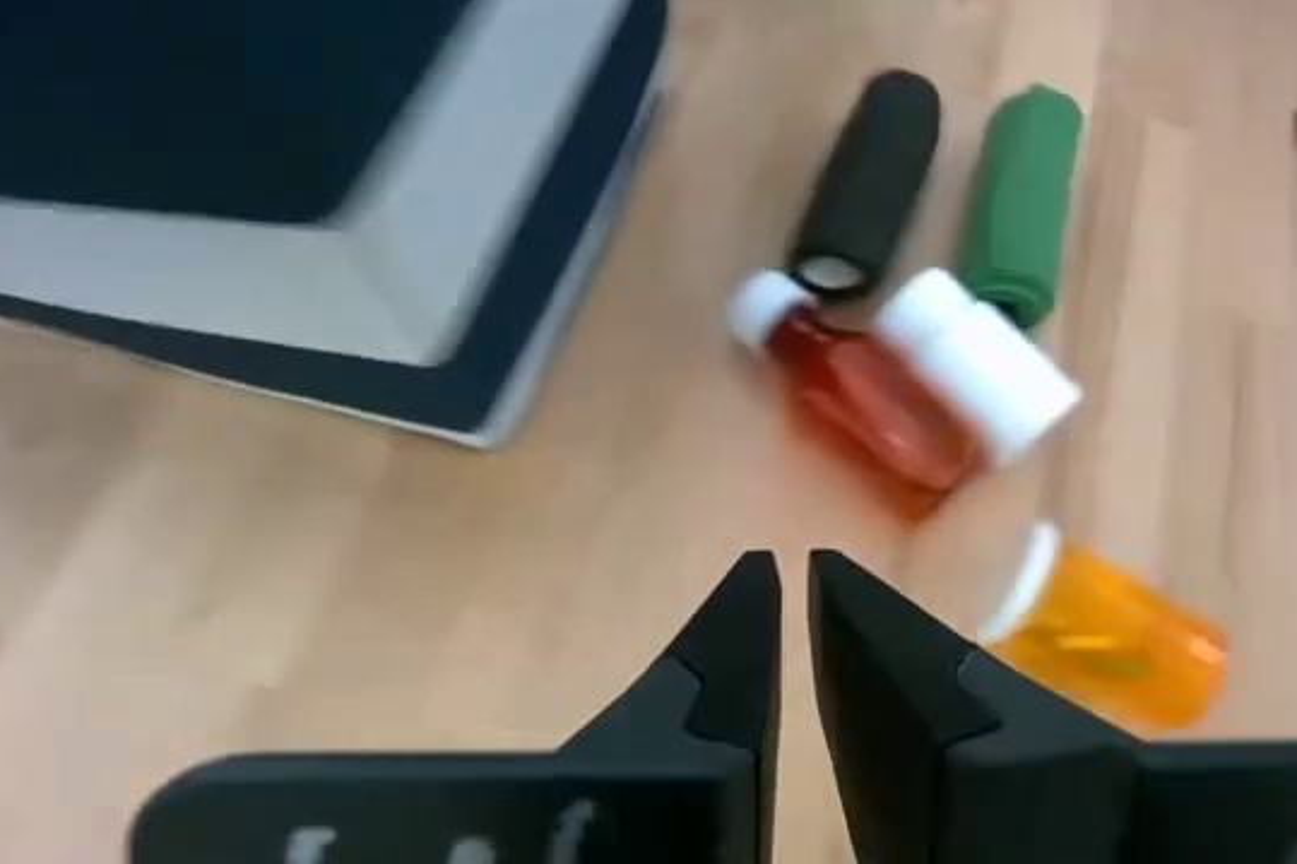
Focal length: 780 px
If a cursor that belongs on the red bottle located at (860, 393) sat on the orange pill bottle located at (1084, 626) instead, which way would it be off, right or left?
right
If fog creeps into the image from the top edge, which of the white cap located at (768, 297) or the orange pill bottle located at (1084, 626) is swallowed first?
the white cap
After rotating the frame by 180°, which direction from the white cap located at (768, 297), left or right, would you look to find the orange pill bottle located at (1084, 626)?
left
